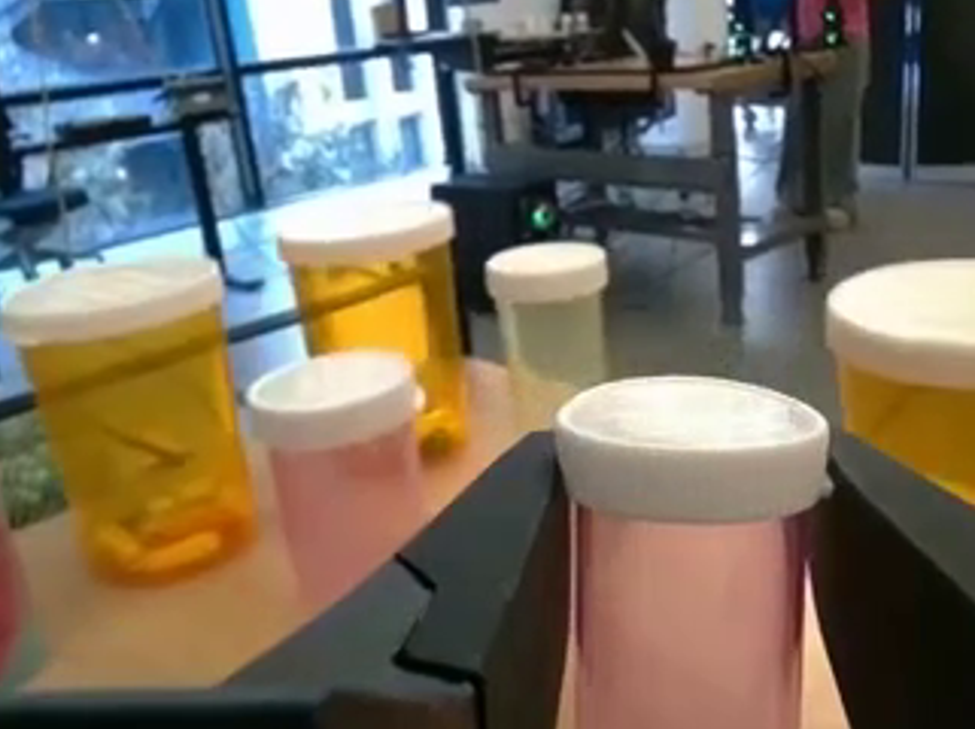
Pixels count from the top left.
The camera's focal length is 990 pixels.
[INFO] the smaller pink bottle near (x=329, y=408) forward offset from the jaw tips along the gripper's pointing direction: 3.8 centimetres
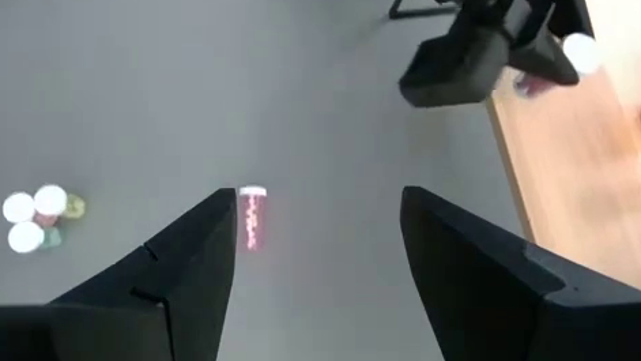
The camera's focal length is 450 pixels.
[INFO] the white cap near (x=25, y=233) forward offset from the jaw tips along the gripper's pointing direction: 23.5 centimetres
